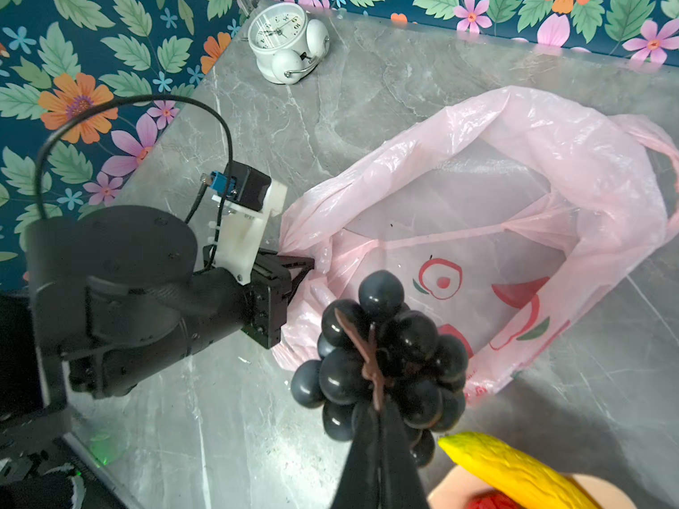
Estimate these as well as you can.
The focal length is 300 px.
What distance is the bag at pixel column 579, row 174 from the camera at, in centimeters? ~23.5 cm
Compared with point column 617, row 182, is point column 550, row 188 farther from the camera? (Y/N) Y
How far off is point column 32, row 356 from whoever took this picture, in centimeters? ~19.1 cm
